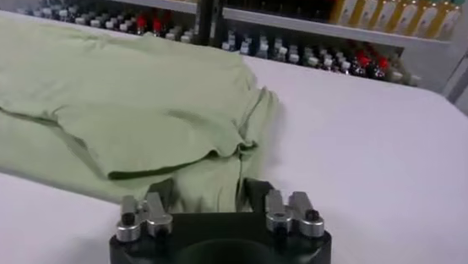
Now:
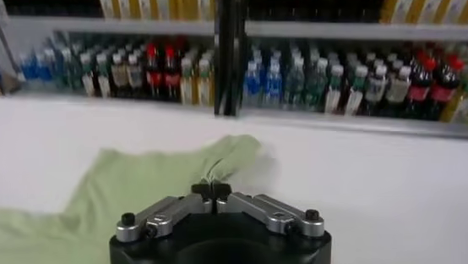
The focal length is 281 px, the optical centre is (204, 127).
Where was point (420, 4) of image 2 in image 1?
[359, 11]
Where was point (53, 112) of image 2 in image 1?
[76, 28]
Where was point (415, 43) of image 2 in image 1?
[358, 46]
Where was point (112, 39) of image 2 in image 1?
[106, 9]
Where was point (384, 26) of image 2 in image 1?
[332, 25]
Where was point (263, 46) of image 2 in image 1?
[237, 32]
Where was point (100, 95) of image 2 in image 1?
hidden
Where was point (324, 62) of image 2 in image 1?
[285, 49]
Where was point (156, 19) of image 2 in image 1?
out of view
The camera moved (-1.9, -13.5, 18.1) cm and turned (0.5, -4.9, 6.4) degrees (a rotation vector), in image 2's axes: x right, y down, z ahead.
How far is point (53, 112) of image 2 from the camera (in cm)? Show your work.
Match in image 1: (76, 28)
Lens distortion: small
With the camera's turn undone = (76, 28) rotated by (-0.5, 4.9, -6.4) degrees = (95, 47)
Shift in y = 47 - 112 = -65 px
Pixels from centre = 47 - 127 = -80 px
Depth = (focal length * move down - pixels from centre * move ahead) / shift = (281 * (-13.5) - (-80) * 18.1) / (-65) = (-3793.5 - (-1448)) / (-65) = -2345.5 / (-65) = 36.1 cm
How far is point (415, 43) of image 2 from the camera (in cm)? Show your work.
Match in image 1: (358, 46)
Lens distortion: small
With the camera's turn undone = (358, 46) rotated by (-0.5, 4.9, -6.4) degrees = (380, 26)
Shift in x = 380 - 415 = -35 px
Pixels from centre = 380 - 204 = 176 px
Depth = (focal length * move right - pixels from centre * move ahead) / shift = (281 * (-1.9) - 176 * 18.1) / (-35) = (-533.9 - 3185.6) / (-35) = -3719.5 / (-35) = 106.3 cm
